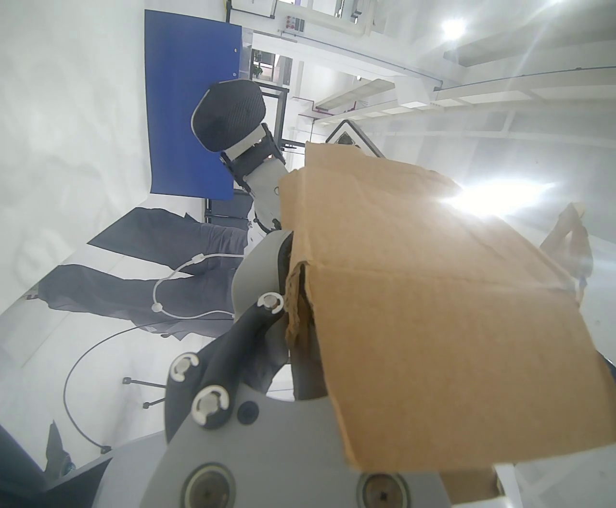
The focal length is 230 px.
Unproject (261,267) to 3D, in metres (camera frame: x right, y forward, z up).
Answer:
(-0.017, 0.104, -0.006)

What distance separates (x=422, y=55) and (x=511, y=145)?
2507 mm

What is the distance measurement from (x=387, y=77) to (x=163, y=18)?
5.995 m

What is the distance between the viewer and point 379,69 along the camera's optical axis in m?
4.696

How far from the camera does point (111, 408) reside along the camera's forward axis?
1584mm

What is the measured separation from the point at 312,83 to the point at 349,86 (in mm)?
991

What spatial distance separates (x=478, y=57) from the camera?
12.678ft

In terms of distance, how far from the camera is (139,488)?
298 millimetres

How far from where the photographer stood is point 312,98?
647.2 centimetres

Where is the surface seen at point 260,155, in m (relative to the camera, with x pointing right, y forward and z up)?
(-0.034, 0.201, 0.086)

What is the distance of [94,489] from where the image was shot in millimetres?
314

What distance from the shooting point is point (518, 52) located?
11.046ft

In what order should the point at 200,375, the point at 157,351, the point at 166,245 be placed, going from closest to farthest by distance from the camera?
the point at 200,375
the point at 166,245
the point at 157,351

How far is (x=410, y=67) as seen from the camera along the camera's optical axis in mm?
4634

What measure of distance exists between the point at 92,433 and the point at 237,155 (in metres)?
2.123

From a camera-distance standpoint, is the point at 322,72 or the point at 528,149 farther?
the point at 322,72

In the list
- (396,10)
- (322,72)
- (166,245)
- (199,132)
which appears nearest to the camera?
(199,132)

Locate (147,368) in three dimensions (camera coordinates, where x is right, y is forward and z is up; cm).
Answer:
(-148.4, 217.3, -112.4)

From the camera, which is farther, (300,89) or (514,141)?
(300,89)

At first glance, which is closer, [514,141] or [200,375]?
[200,375]

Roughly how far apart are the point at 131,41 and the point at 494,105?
5833 millimetres

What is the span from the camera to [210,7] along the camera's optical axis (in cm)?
315.9

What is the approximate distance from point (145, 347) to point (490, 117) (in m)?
6.492
